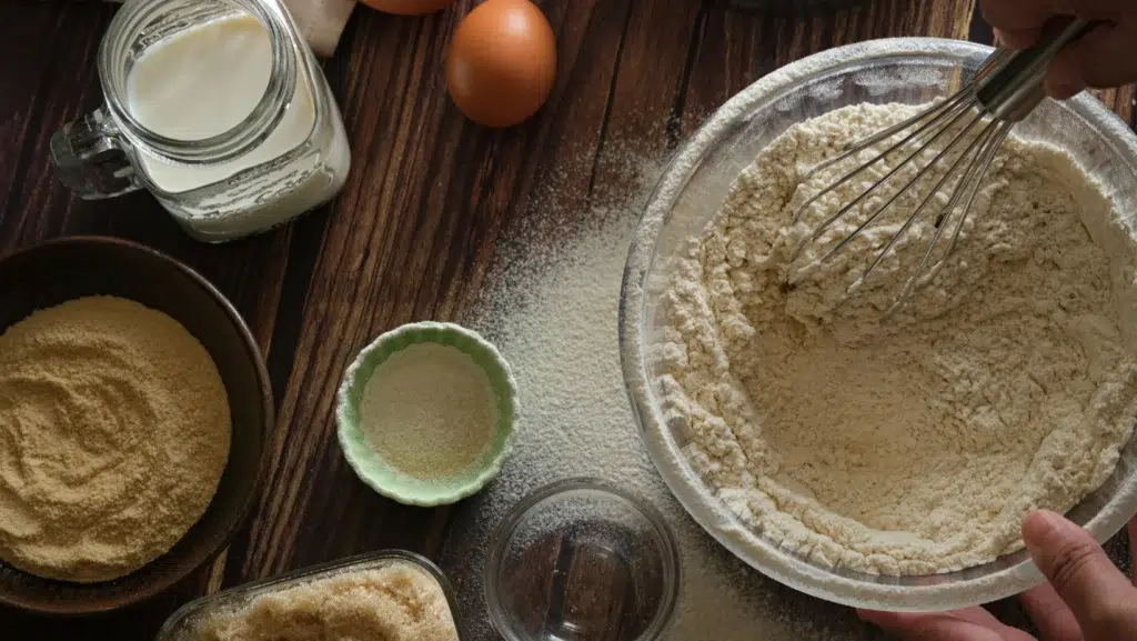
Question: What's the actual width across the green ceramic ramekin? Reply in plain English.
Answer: For the green ceramic ramekin, the width is 0.074 meters.

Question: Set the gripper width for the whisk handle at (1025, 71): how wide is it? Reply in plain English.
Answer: The real-world width of the whisk handle at (1025, 71) is close to 0.023 meters.

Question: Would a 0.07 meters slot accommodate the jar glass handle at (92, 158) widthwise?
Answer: yes

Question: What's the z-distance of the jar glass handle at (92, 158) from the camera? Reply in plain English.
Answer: The jar glass handle at (92, 158) lies at roughly 0.620 meters from the camera.

